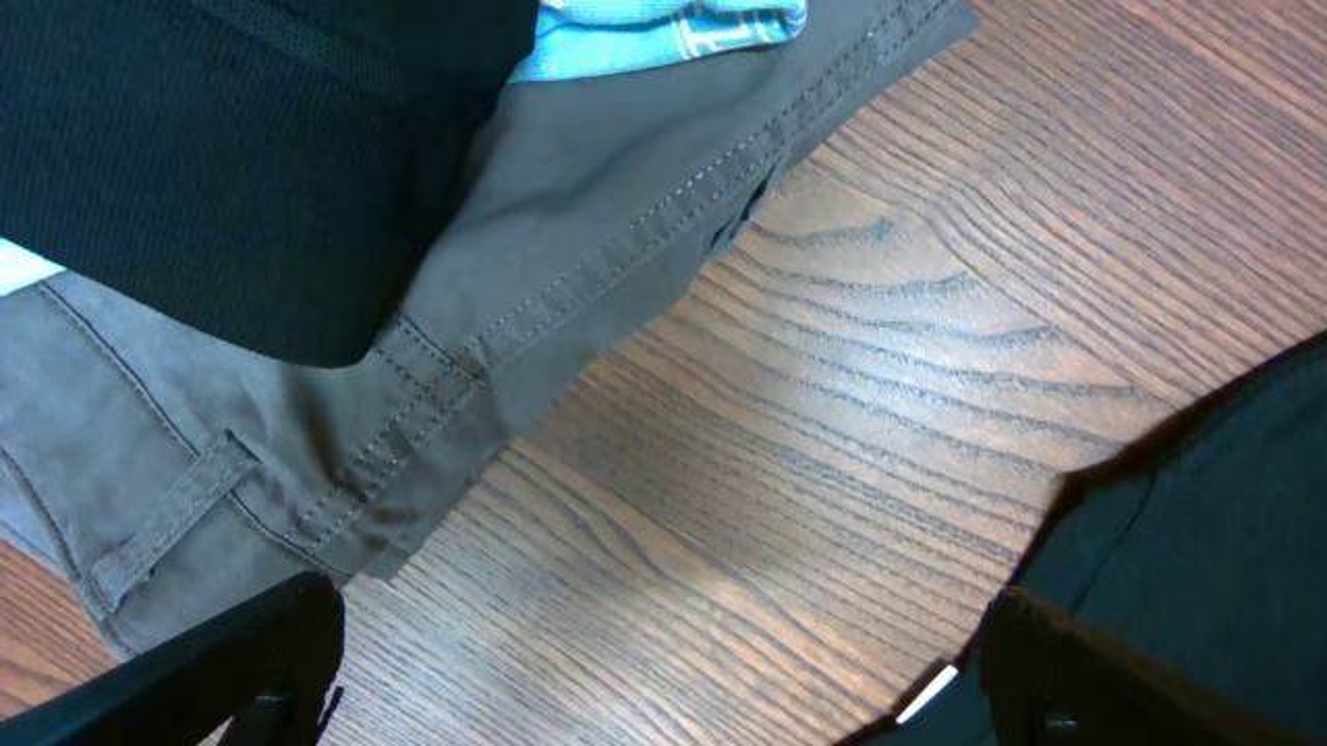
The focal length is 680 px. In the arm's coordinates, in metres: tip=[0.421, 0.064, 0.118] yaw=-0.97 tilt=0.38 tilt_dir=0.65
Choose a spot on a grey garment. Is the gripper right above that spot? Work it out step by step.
Grey garment: at (214, 467)
Spot straight below the gripper: (671, 450)
Gap right in the image ≈ -0.101 m
Gap up in the image ≈ 0.008 m (measured parallel to the ground, though from here the point appears below the landing spot)
Image right, in the arm's axes = (cos(yaw), sin(yaw)) = (cos(-0.97), sin(-0.97)) = (0.565, -0.825)
Image up, in the arm's axes = (-sin(yaw), cos(yaw)) = (0.825, 0.565)
Move = gap right × image right + gap up × image up = -0.101 × (0.565, -0.825) + 0.008 × (0.825, 0.565) = (-0.050, 0.088) m
New position = tip + move = (0.421, 0.064) + (-0.050, 0.088) = (0.371, 0.152) m
Distance to move = √((-0.050)² + 0.088²) = 0.101 m
Lined up (within 0.02 m)? 0.101 ≥ 0.02, so no
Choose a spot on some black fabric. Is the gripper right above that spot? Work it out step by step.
Black fabric: at (237, 131)
Spot straight below the gripper: (671, 450)
Gap right in the image ≈ -0.072 m
Gap up in the image ≈ 0.072 m
Image right, in the arm's axes = (cos(yaw), sin(yaw)) = (cos(-0.97), sin(-0.97)) = (0.565, -0.825)
Image up, in the arm's axes = (-sin(yaw), cos(yaw)) = (0.825, 0.565)
Move = gap right × image right + gap up × image up = -0.072 × (0.565, -0.825) + 0.072 × (0.825, 0.565) = (0.019, 0.100) m
New position = tip + move = (0.421, 0.064) + (0.019, 0.100) = (0.440, 0.164) m
Distance to move = √(0.019² + 0.100²) = 0.102 m
Lined up (within 0.02 m)? 0.102 ≥ 0.02, so no
